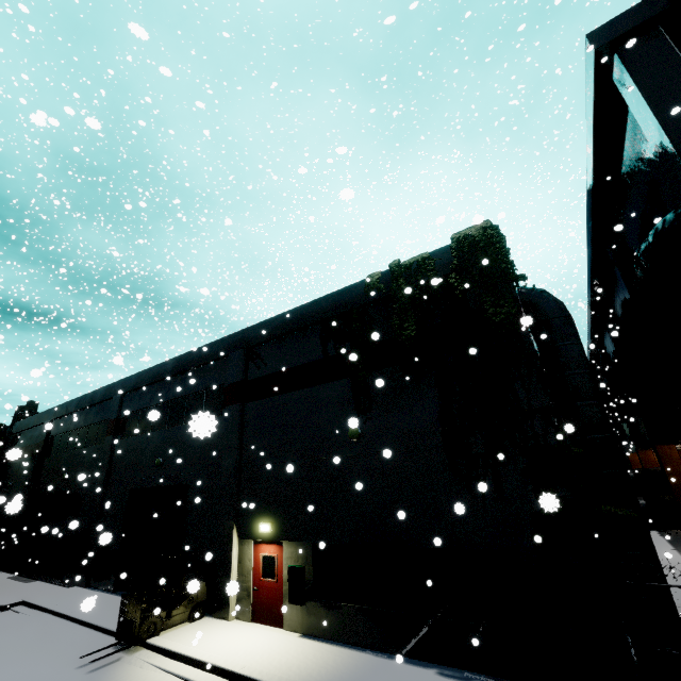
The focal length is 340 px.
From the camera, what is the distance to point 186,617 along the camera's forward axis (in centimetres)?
1155

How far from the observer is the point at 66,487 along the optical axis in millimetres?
21891

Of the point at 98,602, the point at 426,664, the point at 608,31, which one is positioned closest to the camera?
the point at 426,664

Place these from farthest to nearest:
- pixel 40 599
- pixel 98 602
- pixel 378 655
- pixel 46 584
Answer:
pixel 46 584, pixel 40 599, pixel 98 602, pixel 378 655

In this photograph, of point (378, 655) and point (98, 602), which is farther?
point (98, 602)

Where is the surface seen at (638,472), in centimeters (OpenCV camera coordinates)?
(2160, 959, 2464)

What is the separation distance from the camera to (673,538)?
19.8 meters

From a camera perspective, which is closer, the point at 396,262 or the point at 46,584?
the point at 396,262

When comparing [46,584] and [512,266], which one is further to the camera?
[46,584]

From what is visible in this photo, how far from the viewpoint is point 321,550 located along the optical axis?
35.2ft

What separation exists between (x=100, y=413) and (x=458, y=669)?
2342cm

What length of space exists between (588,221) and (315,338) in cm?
1511

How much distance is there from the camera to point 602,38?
9578mm

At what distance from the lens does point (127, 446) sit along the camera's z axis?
1906cm

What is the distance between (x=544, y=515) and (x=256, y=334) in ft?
38.9

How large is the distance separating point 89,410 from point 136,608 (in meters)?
17.0

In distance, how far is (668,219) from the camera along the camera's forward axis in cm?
770

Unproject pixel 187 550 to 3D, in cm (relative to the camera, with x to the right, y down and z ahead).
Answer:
(-626, 862, 1396)

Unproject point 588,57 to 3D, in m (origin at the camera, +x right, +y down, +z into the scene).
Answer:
(7.43, -8.45, 10.18)

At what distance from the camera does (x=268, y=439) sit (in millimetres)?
13156

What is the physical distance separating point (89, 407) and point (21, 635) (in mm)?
13887

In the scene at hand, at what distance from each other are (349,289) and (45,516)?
2633 cm

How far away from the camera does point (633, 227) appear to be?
14.4m
